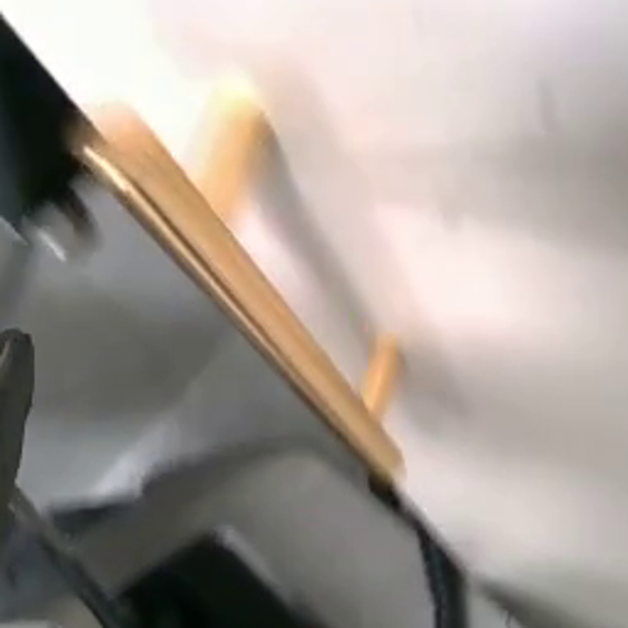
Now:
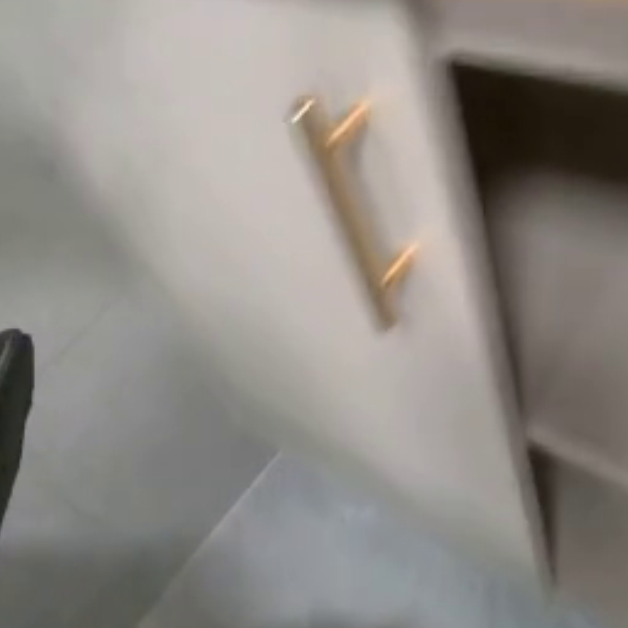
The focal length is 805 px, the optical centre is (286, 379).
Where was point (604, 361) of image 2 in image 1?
out of view
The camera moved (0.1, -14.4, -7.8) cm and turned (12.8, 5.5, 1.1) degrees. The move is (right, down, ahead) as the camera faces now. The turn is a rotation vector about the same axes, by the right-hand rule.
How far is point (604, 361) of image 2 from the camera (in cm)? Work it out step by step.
Same point in image 1: out of view, so can't triangulate
Depth ≈ 55.3 cm
